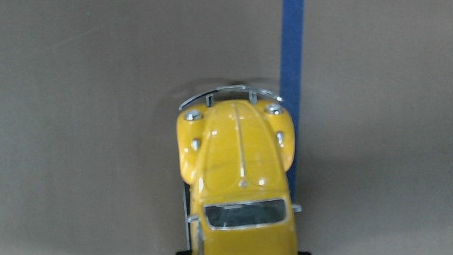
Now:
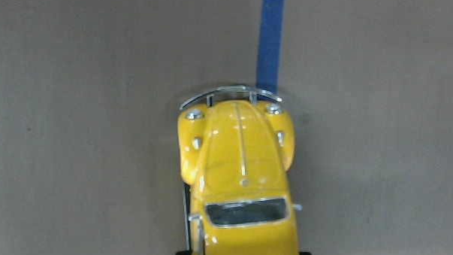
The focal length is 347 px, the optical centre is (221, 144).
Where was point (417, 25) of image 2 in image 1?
[420, 163]
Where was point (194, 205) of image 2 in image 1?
moved
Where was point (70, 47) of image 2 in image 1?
[102, 215]
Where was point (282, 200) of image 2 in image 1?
moved
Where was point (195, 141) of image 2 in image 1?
moved
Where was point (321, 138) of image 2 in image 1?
out of view
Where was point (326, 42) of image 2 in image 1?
[336, 187]
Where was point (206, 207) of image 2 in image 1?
moved
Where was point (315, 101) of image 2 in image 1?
[327, 239]
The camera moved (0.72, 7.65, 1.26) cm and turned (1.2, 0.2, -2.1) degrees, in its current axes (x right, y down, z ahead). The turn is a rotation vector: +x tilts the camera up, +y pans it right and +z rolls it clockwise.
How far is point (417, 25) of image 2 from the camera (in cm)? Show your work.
In image 1: (420, 163)
Lens distortion: small
Without the rotation = (420, 163) rotated by (-1.2, -0.2, 2.1) degrees = (418, 178)
Shift in y = 178 - 25 = 153 px
Pixels from centre = 178 - 144 = 34 px
Depth = (focal length * move down - pixels from centre * move ahead) / shift = (347 * 7.65 - 34 * 1.26) / 153 = (2654.55 - 42.84) / 153 = 2611.71 / 153 = 17.1 cm
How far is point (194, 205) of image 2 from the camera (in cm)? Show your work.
In image 1: it moved, so can't triangulate
Depth by eye ~ 13.3 cm
